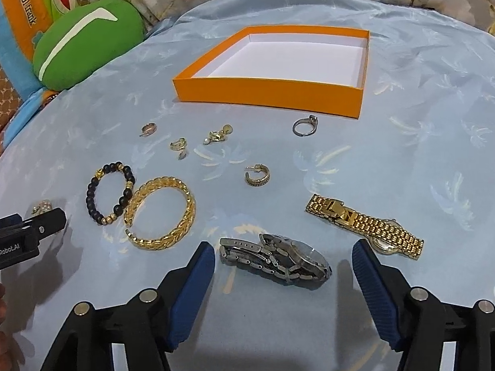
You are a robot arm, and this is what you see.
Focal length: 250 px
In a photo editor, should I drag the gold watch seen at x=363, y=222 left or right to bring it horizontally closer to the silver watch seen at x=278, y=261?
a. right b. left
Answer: b. left
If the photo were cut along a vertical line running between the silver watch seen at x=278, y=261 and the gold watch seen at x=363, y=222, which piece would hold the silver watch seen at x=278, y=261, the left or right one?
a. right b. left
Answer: b. left
